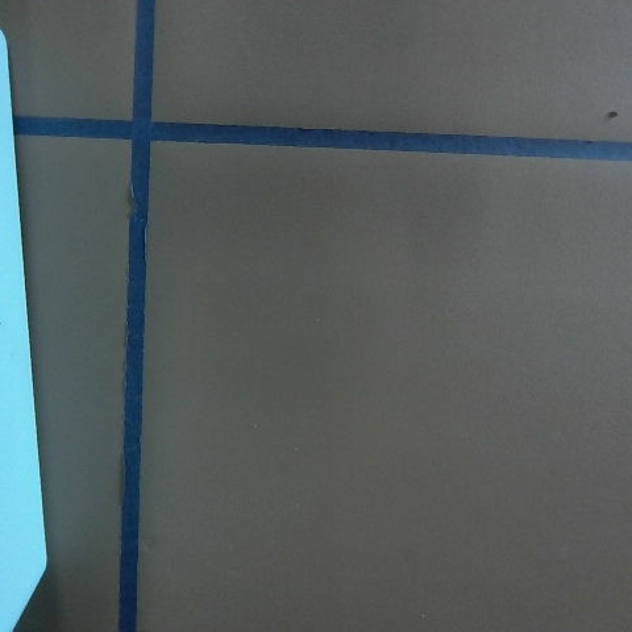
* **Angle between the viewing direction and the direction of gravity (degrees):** 6
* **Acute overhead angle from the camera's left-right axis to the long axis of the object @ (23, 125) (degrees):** 2
